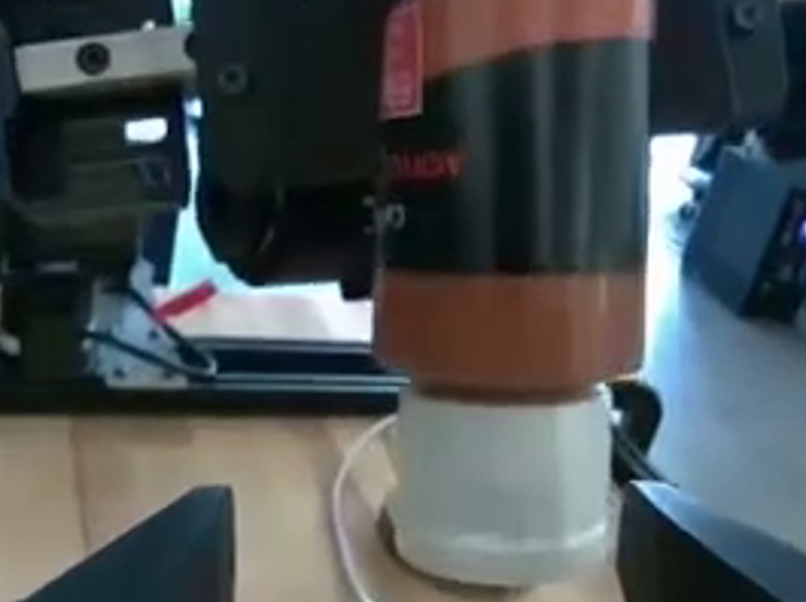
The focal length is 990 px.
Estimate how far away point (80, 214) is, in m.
0.183
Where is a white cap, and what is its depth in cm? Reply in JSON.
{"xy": [500, 484], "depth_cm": 11.6}
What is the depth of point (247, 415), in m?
0.646
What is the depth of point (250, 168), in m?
0.171
